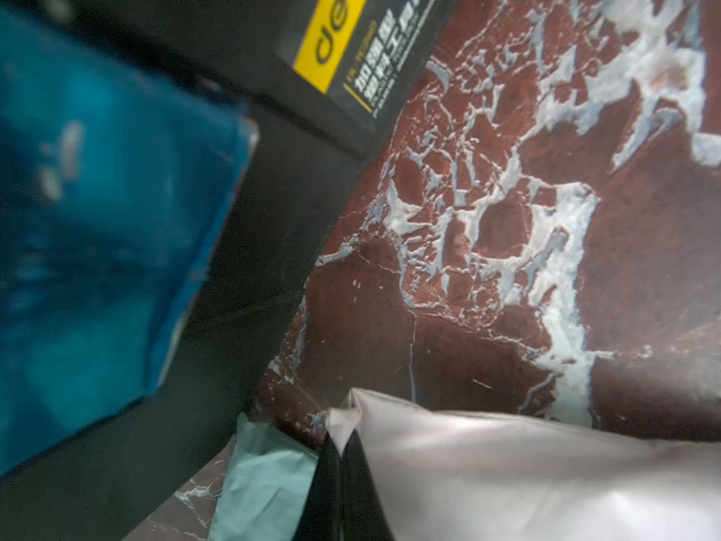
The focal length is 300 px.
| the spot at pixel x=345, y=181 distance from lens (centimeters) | 13.0 |
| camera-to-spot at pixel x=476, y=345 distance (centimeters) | 14.2 |
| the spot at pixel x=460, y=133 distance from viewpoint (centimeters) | 13.5 |
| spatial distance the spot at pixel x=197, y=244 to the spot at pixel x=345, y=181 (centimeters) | 8.4 |
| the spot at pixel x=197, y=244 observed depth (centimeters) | 5.5 |
